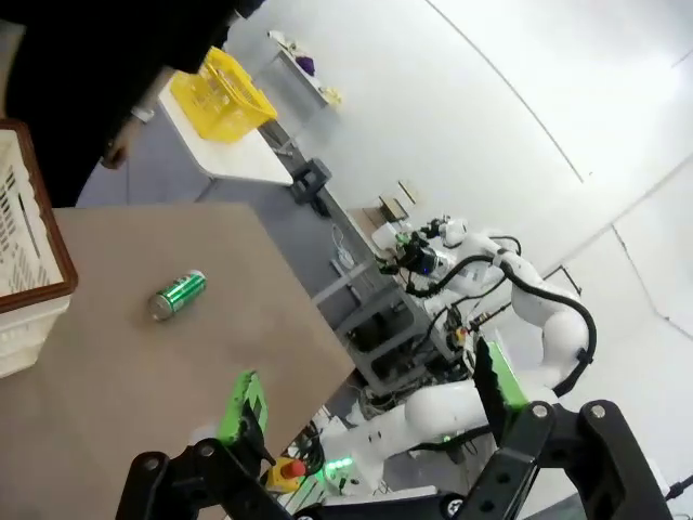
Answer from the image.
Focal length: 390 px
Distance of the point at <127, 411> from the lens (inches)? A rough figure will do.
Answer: 19 inches.
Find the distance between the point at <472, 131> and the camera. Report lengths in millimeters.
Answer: 3981 millimeters.
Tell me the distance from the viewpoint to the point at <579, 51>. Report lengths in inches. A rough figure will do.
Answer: 132 inches.
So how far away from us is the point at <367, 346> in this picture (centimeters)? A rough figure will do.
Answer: 293 centimeters.
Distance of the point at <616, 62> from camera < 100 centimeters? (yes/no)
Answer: No.
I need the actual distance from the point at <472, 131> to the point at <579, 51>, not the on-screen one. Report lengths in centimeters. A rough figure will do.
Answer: 164 centimeters.
